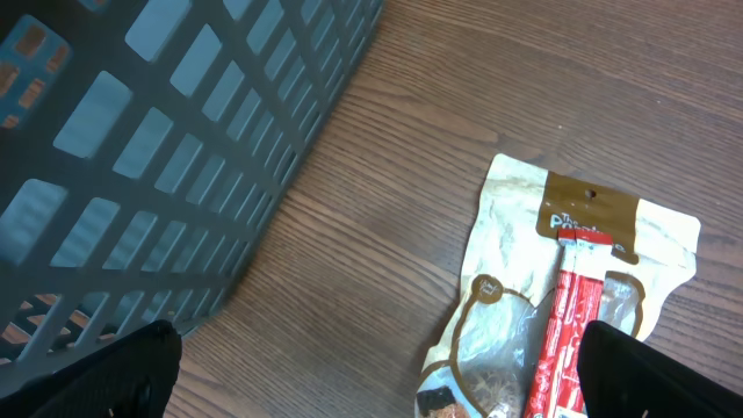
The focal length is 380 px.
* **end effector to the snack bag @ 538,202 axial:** 19.4cm.
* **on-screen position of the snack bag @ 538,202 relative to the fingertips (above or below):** Above.
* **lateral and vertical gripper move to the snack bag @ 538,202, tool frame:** 12.8cm right, then 5.0cm down.
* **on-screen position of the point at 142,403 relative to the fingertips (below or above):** Below.
